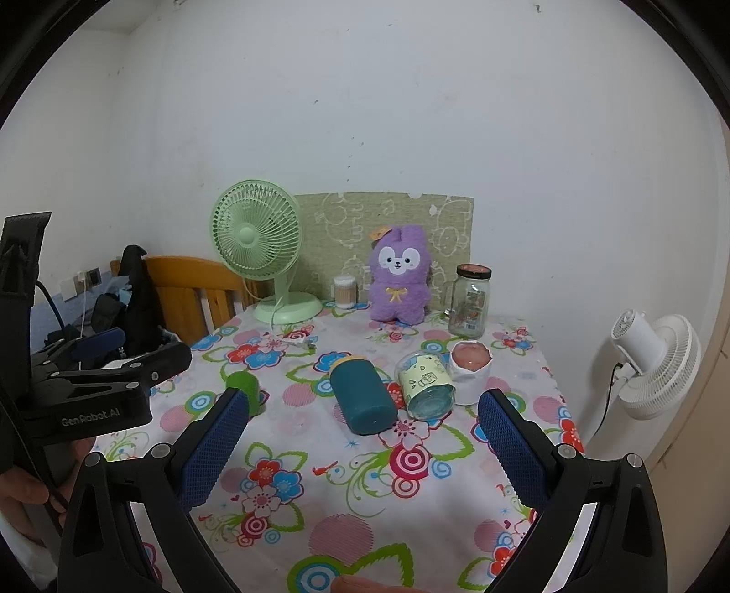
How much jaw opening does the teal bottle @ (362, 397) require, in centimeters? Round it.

Best guess: 6 centimeters.

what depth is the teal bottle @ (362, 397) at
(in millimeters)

Looks like 323 millimeters.

